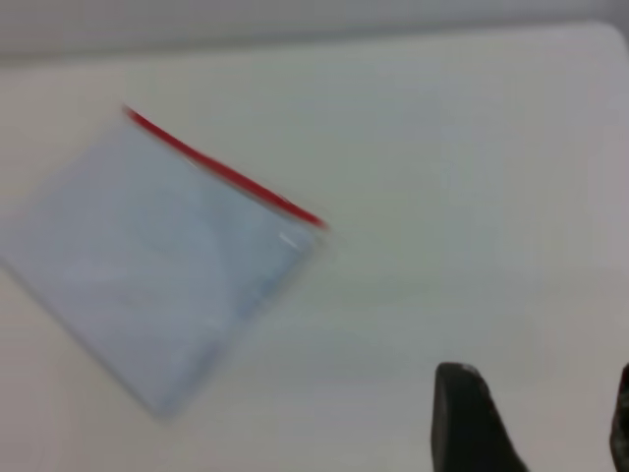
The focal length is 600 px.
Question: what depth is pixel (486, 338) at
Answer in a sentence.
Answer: In camera coordinates, pixel (486, 338) has a depth of 16.5 inches.

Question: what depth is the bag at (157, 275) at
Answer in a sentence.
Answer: In camera coordinates, the bag at (157, 275) has a depth of 18.8 inches.

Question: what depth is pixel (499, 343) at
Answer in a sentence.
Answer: In camera coordinates, pixel (499, 343) has a depth of 16.4 inches.

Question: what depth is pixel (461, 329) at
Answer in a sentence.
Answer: In camera coordinates, pixel (461, 329) has a depth of 16.7 inches.

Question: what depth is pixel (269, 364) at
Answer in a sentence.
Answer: In camera coordinates, pixel (269, 364) has a depth of 16.8 inches.

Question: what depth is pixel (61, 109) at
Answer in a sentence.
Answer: In camera coordinates, pixel (61, 109) has a depth of 23.3 inches.

